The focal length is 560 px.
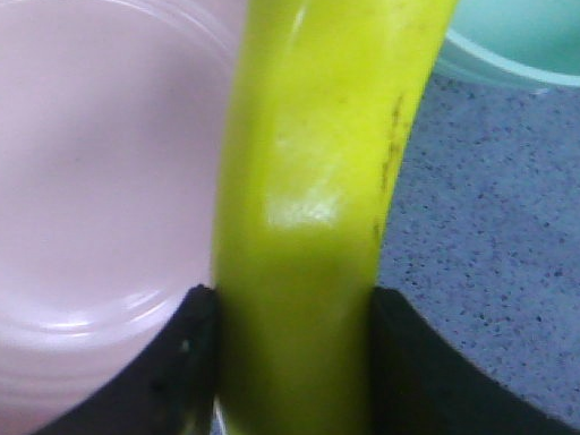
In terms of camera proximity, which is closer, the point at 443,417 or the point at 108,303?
the point at 443,417

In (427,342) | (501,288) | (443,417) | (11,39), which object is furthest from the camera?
(501,288)

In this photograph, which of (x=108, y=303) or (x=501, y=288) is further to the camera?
(x=501, y=288)

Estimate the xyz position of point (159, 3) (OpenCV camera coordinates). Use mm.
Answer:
(-52, -86, 223)

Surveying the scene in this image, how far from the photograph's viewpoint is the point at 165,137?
9.19 inches

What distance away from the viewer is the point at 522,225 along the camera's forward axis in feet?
0.938

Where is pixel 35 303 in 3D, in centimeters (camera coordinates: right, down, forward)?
(-10.0, 3.3, 22.3)

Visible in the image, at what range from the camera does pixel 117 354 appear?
22.9 cm

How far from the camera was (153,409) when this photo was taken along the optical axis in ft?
0.245

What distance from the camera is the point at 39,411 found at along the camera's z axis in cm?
21.5

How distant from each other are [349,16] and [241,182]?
0.036 meters

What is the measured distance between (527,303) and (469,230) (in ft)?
0.162

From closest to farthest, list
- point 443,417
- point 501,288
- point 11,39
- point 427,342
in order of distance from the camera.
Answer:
point 443,417 < point 427,342 < point 11,39 < point 501,288

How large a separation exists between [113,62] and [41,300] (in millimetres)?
99

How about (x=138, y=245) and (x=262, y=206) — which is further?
(x=138, y=245)

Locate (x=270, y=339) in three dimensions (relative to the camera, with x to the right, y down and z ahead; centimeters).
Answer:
(-0.3, 2.0, 9.1)

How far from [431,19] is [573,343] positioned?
24.8 cm

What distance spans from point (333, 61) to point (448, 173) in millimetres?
187

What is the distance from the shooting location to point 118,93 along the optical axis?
0.228 meters

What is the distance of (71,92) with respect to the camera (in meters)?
0.225

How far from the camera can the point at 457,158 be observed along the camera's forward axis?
27.6 cm

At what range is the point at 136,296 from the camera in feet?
0.761
